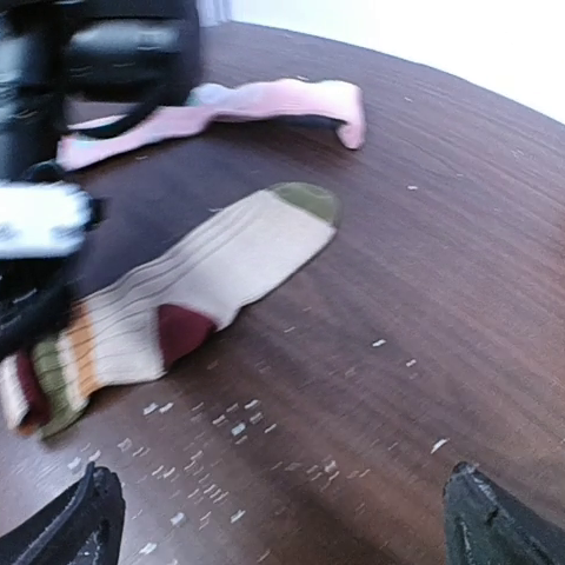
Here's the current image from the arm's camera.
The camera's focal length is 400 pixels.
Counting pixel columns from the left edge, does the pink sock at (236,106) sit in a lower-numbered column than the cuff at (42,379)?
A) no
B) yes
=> A
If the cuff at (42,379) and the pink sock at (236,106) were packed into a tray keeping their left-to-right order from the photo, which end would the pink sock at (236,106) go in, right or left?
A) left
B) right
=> B
